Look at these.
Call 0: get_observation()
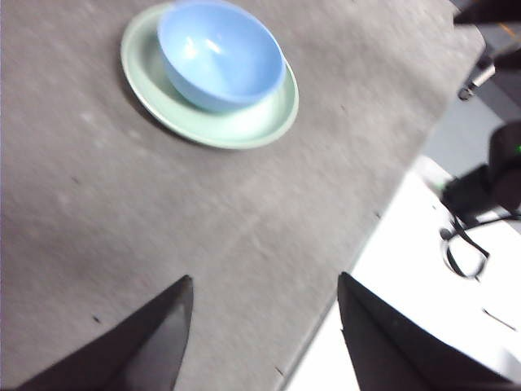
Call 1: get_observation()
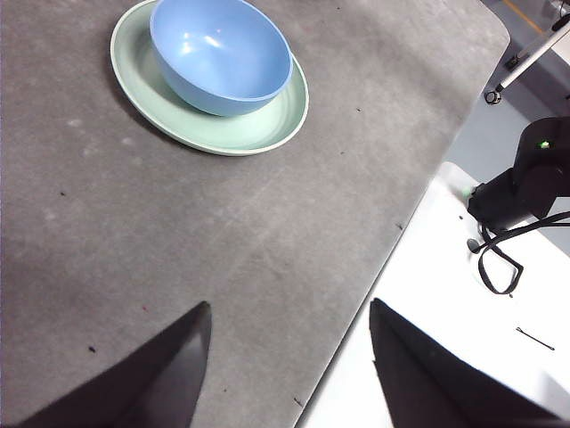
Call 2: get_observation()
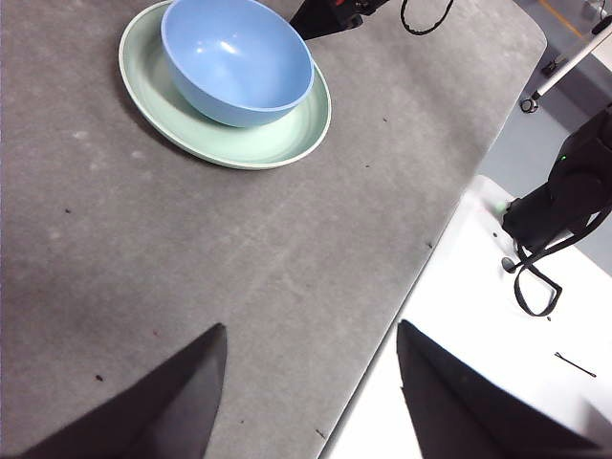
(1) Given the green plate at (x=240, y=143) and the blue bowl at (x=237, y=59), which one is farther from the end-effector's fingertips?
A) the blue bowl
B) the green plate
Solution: A)
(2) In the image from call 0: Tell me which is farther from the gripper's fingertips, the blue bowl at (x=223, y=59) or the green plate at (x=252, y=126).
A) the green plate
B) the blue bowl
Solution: B)
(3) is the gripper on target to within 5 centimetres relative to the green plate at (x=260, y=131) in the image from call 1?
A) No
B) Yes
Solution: B)
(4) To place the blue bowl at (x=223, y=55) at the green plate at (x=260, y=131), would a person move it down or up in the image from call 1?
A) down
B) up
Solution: A)
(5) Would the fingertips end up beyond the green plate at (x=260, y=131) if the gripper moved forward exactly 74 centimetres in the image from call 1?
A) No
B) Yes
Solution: B)
